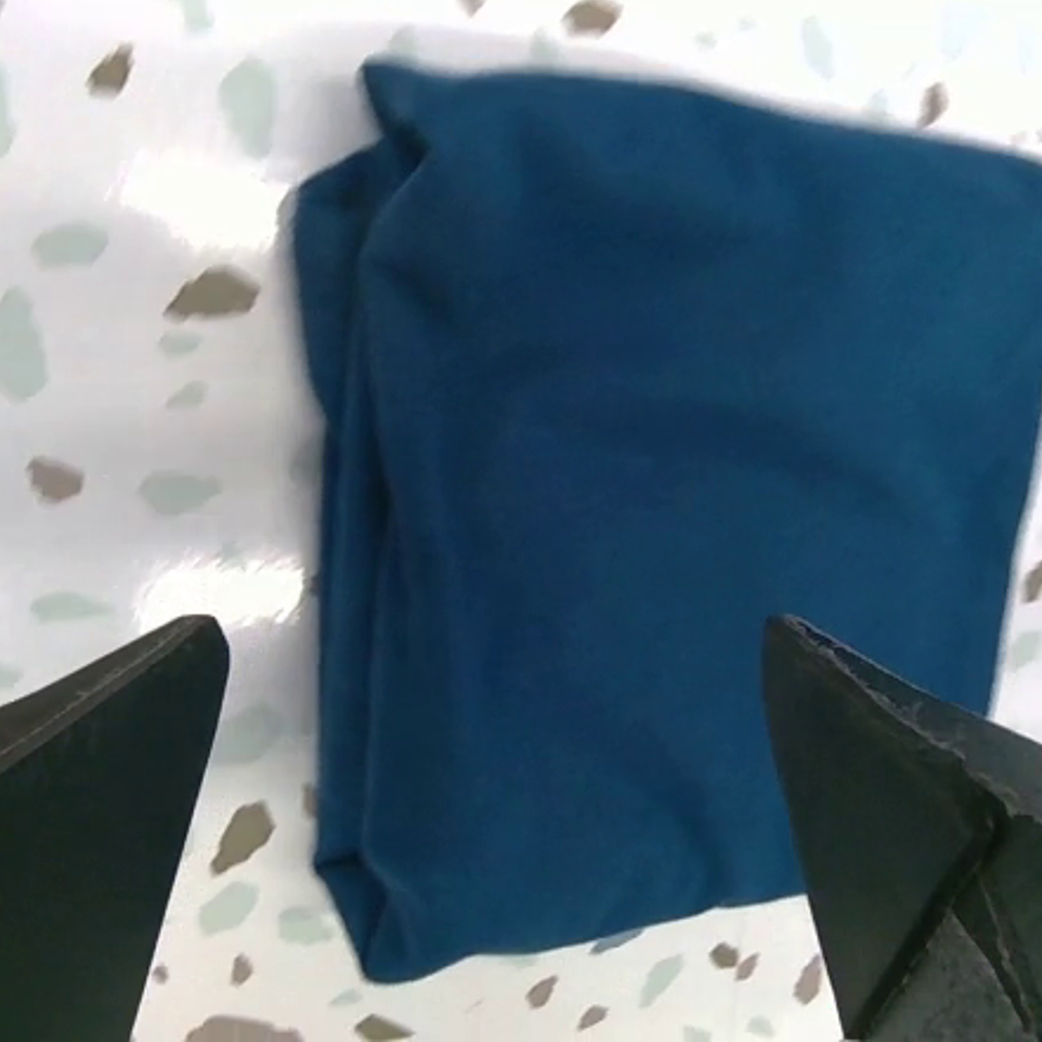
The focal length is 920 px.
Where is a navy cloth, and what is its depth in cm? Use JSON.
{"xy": [679, 367], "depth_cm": 22.2}
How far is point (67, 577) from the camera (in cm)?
20.1
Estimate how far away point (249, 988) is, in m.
0.24
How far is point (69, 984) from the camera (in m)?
0.10
